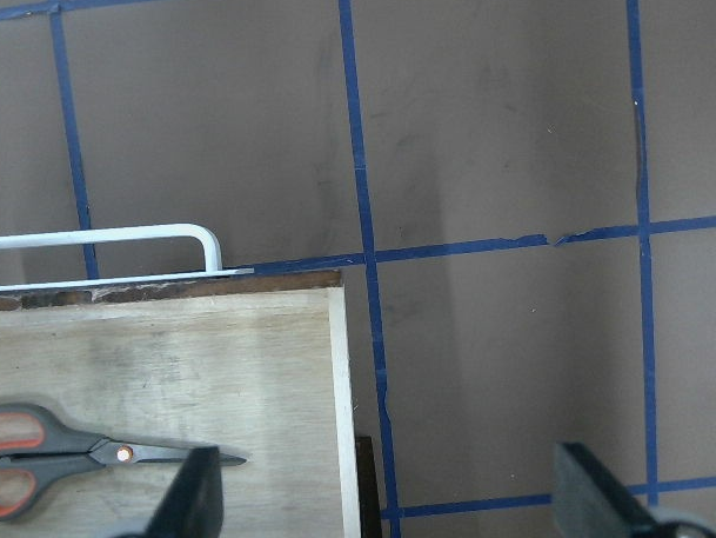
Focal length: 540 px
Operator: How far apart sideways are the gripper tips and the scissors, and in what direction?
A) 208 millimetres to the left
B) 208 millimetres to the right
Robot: A
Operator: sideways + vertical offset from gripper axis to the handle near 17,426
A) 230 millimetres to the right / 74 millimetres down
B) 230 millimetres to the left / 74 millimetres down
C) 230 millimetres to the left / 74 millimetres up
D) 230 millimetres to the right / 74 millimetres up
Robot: B
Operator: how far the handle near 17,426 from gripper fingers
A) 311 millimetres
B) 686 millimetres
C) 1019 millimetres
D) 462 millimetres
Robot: A
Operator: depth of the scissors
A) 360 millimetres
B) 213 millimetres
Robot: A
